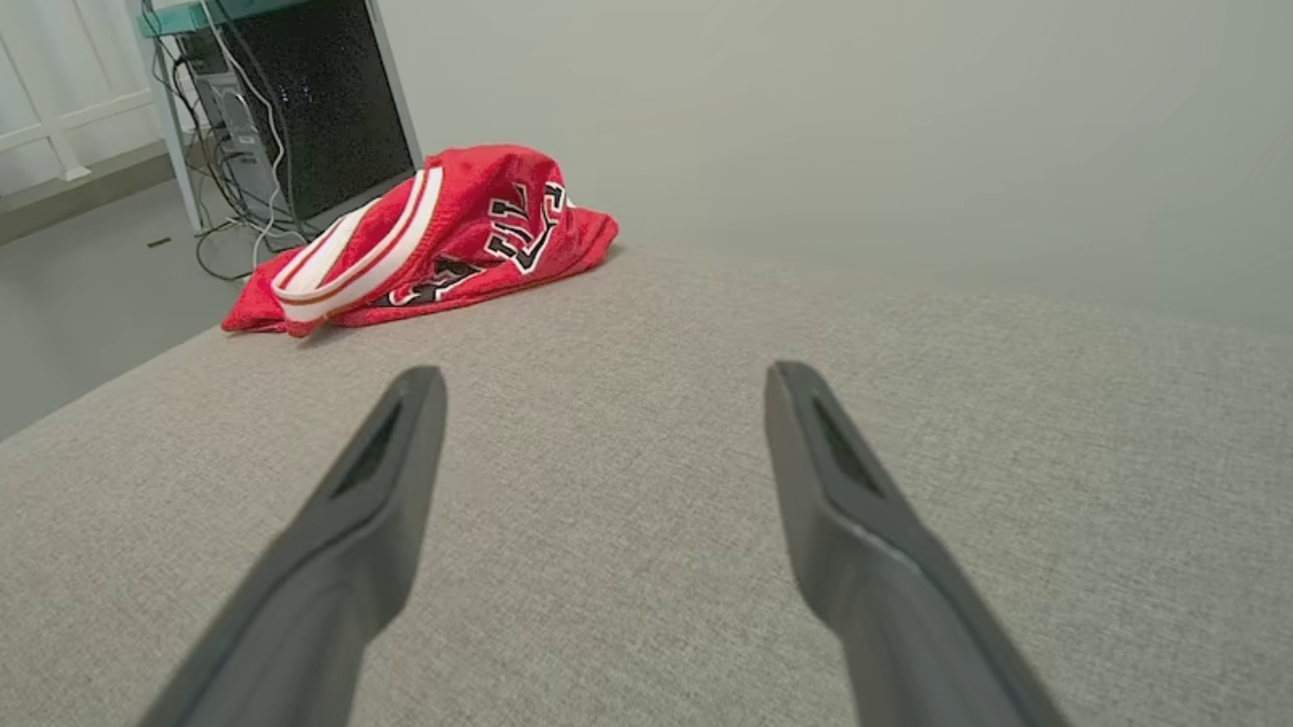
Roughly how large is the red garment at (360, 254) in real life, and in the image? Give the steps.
Actual span ≈ 21.4 cm
Opposite edges: (245, 288), (564, 196)
Span in pixels = √((564 - 245)² + (288 - 196)²) = 332 px
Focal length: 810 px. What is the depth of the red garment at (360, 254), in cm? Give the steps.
Distance = focal length · actual span / span in pixels = 810 · 21.4 / 332 = 52.2 cm
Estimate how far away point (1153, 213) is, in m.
0.57
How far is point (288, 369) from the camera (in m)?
0.43
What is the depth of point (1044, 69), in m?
0.57
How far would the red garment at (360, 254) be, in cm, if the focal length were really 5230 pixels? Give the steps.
Distance = focal length · actual span / span in pixels = 5230 · 21.4 / 332 = 337.1 cm
